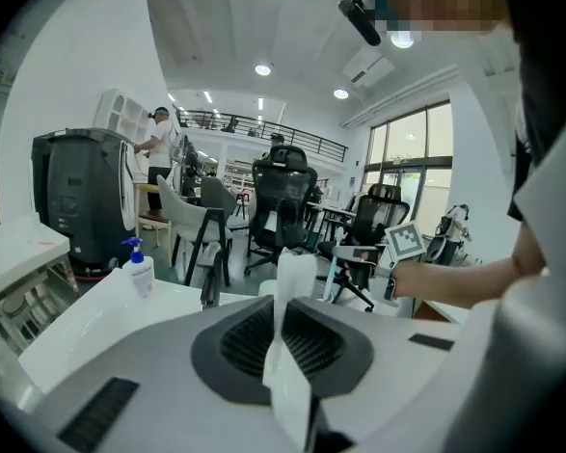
**Question:** Please tell me the depth of the point at [276, 93] as seen from the camera. Answer in metres.
**Answer:** 4.6 m

**Question:** Distance of the point at [294, 89] from the lens? Answer in metres.
**Answer:** 4.4 m

**Question:** Does the point at [309, 92] or the point at [227, 260] sit farther from the camera?
**Answer:** the point at [309, 92]

**Question:** I need to know which is nearer the camera, the point at [261, 222] or the point at [204, 124].
**Answer:** the point at [261, 222]

